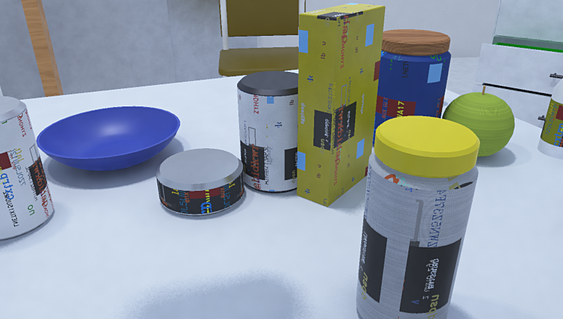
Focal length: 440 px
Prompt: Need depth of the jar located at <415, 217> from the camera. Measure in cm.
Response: 23.9 centimeters

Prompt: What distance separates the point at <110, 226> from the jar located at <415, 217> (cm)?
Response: 28.2 centimeters

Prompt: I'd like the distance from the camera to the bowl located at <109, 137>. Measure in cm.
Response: 56.9 centimeters

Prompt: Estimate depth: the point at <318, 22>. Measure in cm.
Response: 36.1 centimeters

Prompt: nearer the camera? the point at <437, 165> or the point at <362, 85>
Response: The point at <437, 165>

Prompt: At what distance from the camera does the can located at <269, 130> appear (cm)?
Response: 41.8 centimeters

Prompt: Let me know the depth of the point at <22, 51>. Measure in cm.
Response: 213.5 centimeters

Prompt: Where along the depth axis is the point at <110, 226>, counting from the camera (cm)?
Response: 40.1 centimeters

